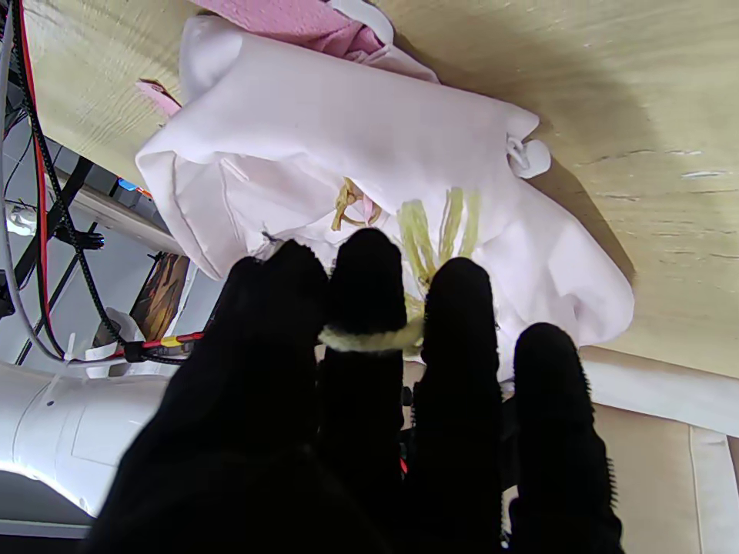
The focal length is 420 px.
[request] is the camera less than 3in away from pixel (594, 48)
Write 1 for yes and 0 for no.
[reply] 0
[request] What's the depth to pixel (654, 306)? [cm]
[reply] Its depth is about 38.6cm.
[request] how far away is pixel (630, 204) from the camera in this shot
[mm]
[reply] It's about 262mm away.
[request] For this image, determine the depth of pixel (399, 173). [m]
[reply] Its depth is about 0.205m.
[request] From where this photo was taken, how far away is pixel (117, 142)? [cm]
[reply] Approximately 57.1cm.
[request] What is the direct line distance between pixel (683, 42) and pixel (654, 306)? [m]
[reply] 0.291m or so.
